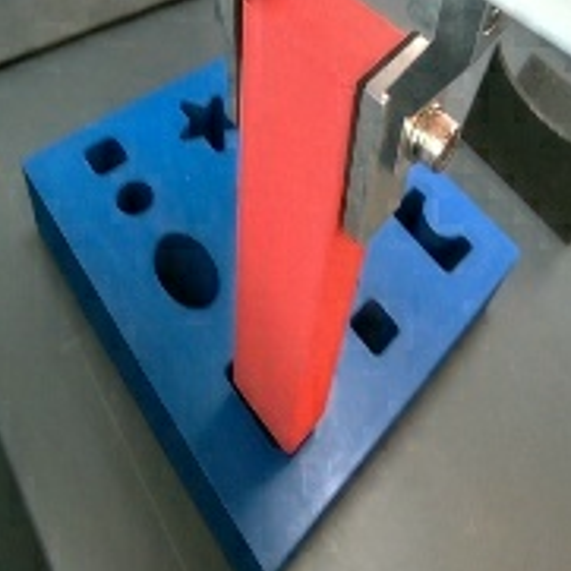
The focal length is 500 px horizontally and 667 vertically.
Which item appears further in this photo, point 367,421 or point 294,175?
point 367,421

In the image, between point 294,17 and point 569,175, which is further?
point 569,175

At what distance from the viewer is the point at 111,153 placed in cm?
32.2

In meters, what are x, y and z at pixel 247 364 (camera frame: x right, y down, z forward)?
(-0.017, 0.026, 0.220)

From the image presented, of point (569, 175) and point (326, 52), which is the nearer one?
point (326, 52)

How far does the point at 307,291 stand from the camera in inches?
6.34

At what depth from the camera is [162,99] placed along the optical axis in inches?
13.34

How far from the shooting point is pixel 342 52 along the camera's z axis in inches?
4.65

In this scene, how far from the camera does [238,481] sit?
0.230 meters

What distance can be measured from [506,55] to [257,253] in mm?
488

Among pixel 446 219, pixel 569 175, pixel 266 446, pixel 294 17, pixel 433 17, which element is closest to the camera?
pixel 433 17

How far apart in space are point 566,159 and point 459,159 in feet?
0.283

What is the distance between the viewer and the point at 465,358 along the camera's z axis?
0.344 metres

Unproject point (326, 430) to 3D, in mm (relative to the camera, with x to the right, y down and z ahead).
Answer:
(20, 54, 249)

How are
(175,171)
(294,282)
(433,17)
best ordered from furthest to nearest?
(175,171) > (294,282) > (433,17)

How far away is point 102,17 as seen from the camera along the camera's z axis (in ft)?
1.437

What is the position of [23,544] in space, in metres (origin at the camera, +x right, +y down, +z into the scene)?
(-0.124, 0.092, 0.234)

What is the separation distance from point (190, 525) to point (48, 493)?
0.247 ft

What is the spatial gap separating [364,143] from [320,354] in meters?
0.085

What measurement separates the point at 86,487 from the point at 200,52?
0.311 metres

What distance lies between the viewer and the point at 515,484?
1.009 feet

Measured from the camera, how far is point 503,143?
0.428m

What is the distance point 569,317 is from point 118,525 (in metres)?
0.334
